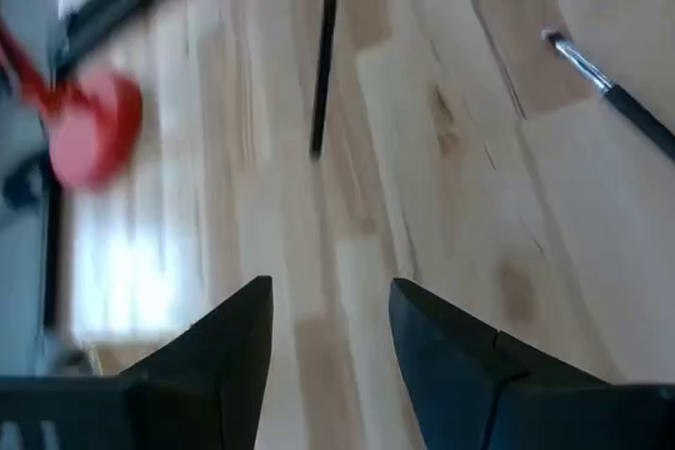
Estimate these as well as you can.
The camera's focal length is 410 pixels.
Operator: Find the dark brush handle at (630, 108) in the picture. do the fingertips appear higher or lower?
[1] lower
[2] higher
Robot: 1
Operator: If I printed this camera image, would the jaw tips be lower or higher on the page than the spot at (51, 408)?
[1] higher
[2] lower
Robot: 1
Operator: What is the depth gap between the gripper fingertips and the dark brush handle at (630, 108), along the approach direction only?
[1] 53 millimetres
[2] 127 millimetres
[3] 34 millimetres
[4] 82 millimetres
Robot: 2
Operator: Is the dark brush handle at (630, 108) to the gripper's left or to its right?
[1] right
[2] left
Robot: 1
